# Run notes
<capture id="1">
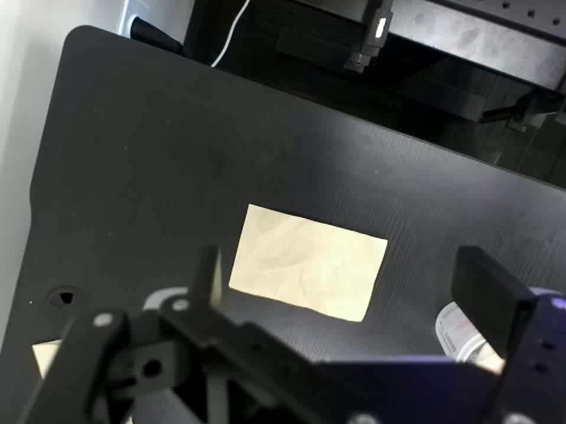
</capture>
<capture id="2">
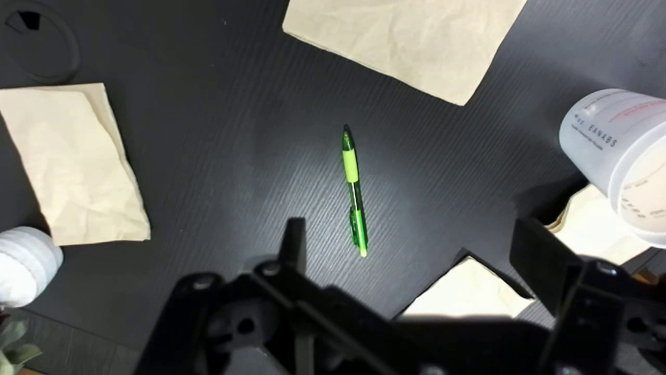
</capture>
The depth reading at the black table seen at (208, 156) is 36.5 cm.
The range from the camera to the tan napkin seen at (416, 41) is 30.4 cm.
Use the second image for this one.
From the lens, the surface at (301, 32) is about 30.6 cm away.
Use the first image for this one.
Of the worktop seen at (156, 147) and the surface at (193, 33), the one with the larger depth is the surface at (193, 33).
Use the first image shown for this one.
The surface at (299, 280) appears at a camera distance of 52.1 cm.
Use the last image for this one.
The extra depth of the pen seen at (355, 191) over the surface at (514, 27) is 7.1 cm.
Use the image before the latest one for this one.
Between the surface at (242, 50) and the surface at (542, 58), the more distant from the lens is the surface at (242, 50).
